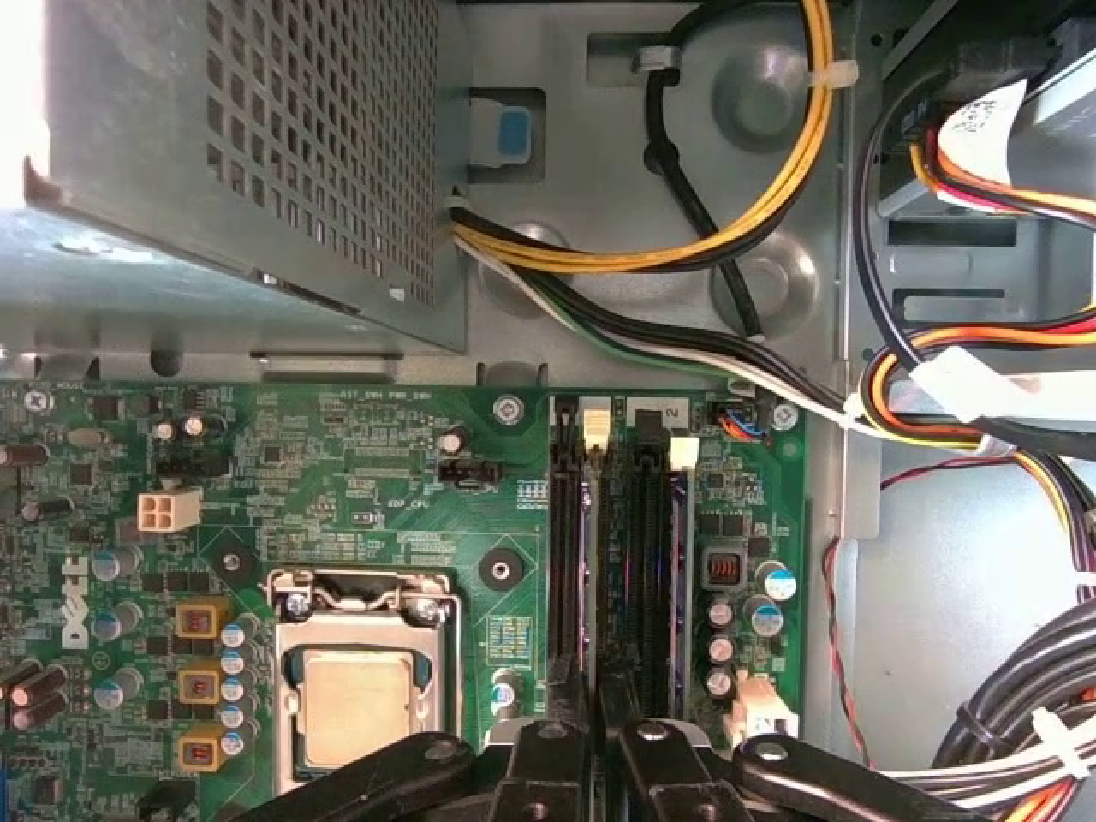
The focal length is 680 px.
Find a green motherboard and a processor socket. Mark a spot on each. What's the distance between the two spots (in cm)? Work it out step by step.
Green motherboard: at (134, 607), depth ≈ 18.8 cm
Processor socket: at (367, 641), depth ≈ 18.0 cm
Difference in the image plane ≈ 6.8 cm
Depth difference = 18.8 − 18.0 = 0.8 cm
Straight-line distance = √(difference in the image plane² + depth difference²) = √(6.8² + 0.8²) = 6.8 cm
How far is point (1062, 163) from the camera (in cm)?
13.5
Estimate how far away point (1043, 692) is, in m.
0.128
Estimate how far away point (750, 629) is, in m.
0.173
